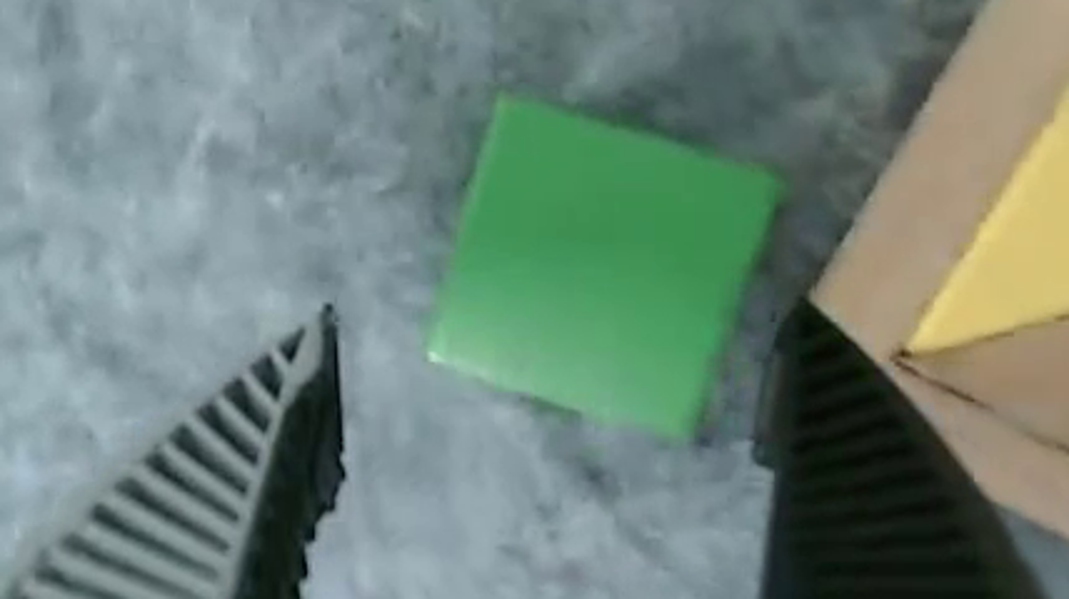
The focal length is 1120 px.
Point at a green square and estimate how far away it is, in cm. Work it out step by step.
Position in the image: (603, 265)
Opposite edges: (457, 227), (737, 311)
Size in the image = sqrt((737 - 457)^2 + (311 - 227)^2) = 292 px
True size ≈ 3.5 cm
Distance from the camera = focal length * true size / size in the image = 1120 * 3.5 / 292 = 13.4 cm
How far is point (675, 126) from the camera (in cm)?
14.3
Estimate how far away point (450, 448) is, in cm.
15.3
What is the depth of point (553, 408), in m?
0.151
